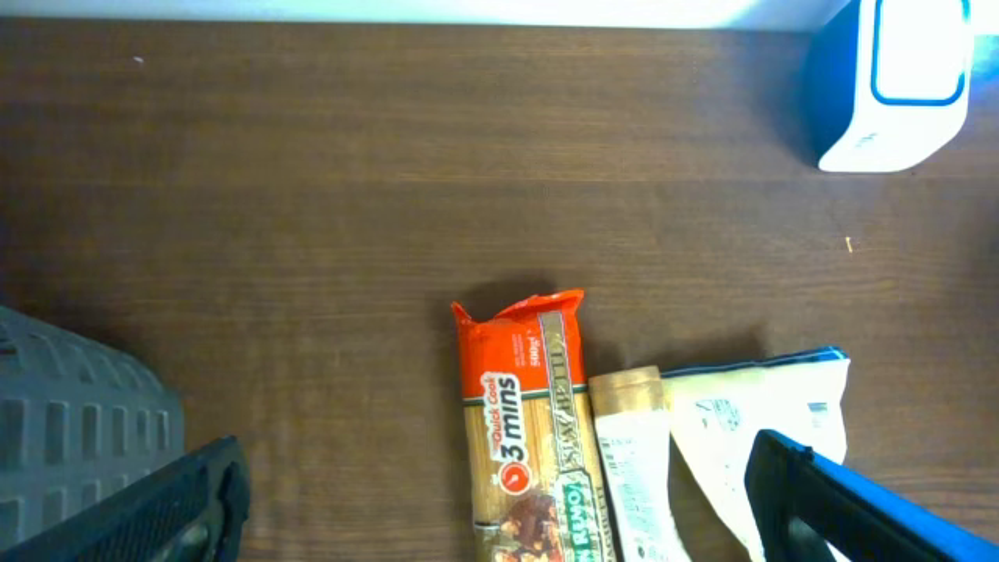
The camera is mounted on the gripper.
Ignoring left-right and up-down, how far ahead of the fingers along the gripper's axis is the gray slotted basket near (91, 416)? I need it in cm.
11.3 centimetres

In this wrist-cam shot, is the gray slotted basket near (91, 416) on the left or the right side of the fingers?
Left

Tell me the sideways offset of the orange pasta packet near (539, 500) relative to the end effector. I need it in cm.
Right by 2.4 centimetres

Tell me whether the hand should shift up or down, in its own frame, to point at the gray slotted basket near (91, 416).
Down

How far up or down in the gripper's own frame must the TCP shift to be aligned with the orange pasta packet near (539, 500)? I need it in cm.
Down by 18.6 centimetres

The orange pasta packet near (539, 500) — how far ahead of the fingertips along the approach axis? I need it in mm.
150 millimetres

